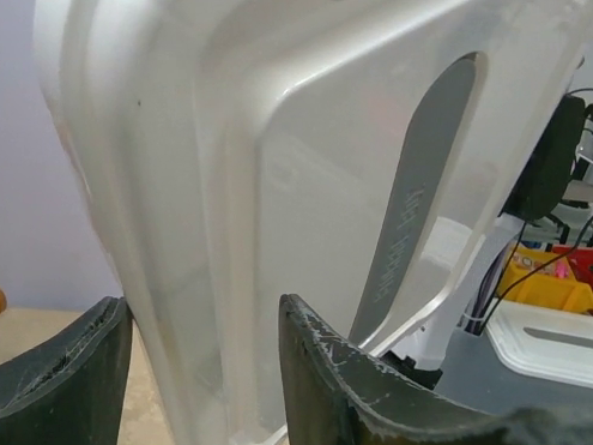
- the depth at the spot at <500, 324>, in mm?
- roughly 960 mm
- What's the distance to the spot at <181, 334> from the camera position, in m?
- roughly 0.128 m
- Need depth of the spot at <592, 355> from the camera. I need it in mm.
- roughly 922 mm
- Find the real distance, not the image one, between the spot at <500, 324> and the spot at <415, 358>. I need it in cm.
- roughly 43.6 cm
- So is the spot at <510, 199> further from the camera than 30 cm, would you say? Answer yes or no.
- yes
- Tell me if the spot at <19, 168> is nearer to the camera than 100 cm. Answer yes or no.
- yes
